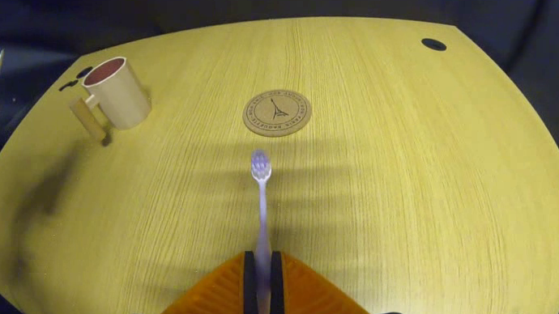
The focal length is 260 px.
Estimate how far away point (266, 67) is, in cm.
41.6
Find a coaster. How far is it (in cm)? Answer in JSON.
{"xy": [277, 112], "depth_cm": 33.5}
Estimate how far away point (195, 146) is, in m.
0.320
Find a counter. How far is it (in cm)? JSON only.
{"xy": [421, 169], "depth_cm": 24.0}
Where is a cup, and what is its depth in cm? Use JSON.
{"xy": [120, 92], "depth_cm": 32.3}
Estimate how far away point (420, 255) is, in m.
0.182
